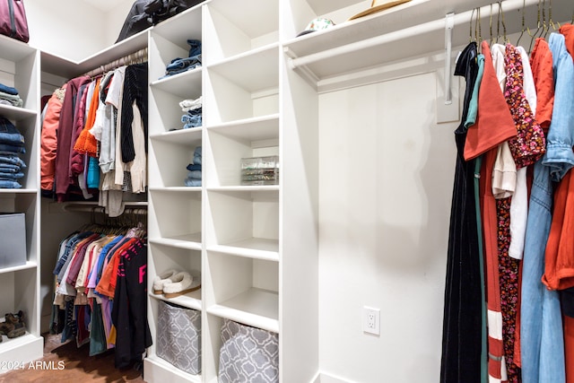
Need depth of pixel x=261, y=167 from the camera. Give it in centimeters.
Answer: The camera is 184.6 centimeters from pixel x=261, y=167.
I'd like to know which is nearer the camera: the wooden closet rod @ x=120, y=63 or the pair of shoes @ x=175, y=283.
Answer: The pair of shoes is closer to the camera.
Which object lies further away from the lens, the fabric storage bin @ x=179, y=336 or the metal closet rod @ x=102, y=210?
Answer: That would be the metal closet rod.
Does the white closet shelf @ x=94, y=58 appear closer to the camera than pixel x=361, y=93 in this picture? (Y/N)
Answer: N
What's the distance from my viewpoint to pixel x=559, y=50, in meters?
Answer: The depth is 1.179 meters.
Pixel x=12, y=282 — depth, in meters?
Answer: The depth is 2.420 meters.
